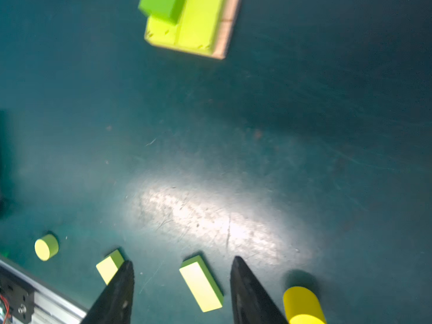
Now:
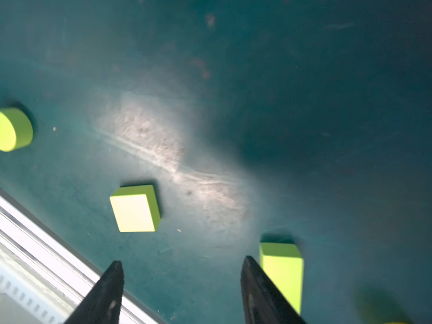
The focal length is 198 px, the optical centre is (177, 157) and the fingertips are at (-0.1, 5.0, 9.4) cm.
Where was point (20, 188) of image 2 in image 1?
[59, 282]
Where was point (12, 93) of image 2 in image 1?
[45, 227]
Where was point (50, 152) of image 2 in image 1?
[68, 251]
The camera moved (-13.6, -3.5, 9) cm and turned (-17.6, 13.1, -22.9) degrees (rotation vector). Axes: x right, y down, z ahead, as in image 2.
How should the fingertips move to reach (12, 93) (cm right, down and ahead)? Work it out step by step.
Same point in image 1: (45, 227)
Lens distortion: small
With the camera's turn undone = (45, 227) rotated by (17.6, -13.1, 22.9) degrees = (-38, 96)
Shift in x = -38 - 12 = -50 px
Pixels from centre = -38 - 177 = -215 px
Depth = (focal length · move right - pixels from centre · move ahead) / shift = (198 · (-13.6) - (-215) · 9) / (-50) = (-2692.8 - (-1935)) / (-50) = -757.8 / (-50) = 15.2 cm
Right of the camera ≈ -12.7 cm
Down from the camera ≈ -4.6 cm
Offset = (right, down, depth) - fingertips = (-12.7, -4.6, 15.2) - (-0.1, 5.0, 9.4) = (-12.6, -9.6, 5.8) cm
Would closing now pinch that exact spot? no
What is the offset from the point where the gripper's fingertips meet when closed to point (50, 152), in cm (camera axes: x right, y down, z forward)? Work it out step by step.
Same point in image 1: (68, 251)
Lens distortion: small
With the camera's turn undone = (68, 251) rotated by (17.6, -13.1, 22.9) degrees = (-11, 133)
Shift in x = -11 - 50 = -61 px
Pixels from centre = -11 - 177 = -188 px
Depth = (focal length · move right - pixels from centre · move ahead) / shift = (198 · (-13.6) - (-188) · 9) / (-61) = (-2692.8 - (-1692)) / (-61) = -1000.8 / (-61) = 16.4 cm
Right of the camera = (x - centre x) · depth / focal length = (50 - 177) · 16.4 / 198 = -10.5 cm
Down from the camera = (y - centre y) · depth / focal length = (152 - 157) · 16.4 / 198 = -0.4 cm
Offset = (right, down, depth) - fingertips = (-10.5, -0.4, 16.4) - (-0.1, 5.0, 9.4) = (-10.4, -5.4, 7.0) cm
Would closing now pinch that exact spot? no
